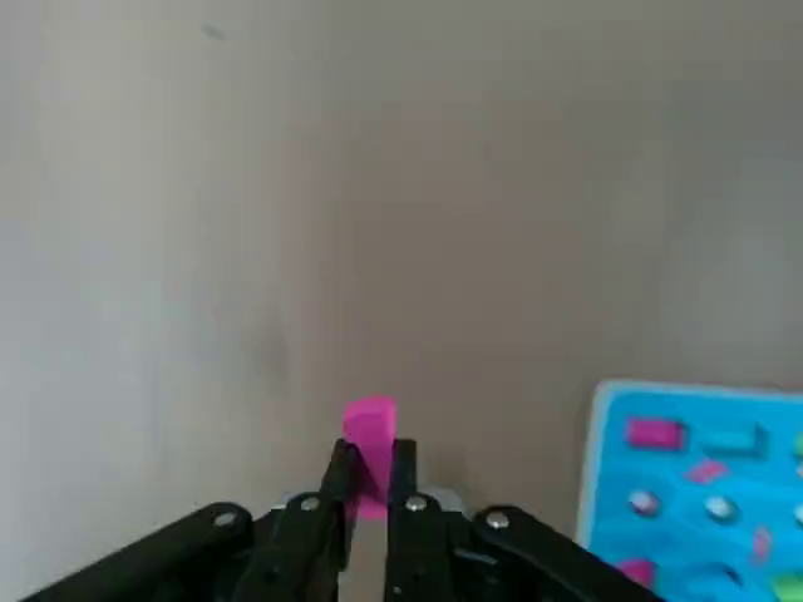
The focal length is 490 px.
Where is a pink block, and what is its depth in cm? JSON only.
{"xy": [645, 432], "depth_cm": 20.6}
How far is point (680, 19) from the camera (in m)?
0.188
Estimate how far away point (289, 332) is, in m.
0.217
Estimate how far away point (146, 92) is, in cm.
20.4
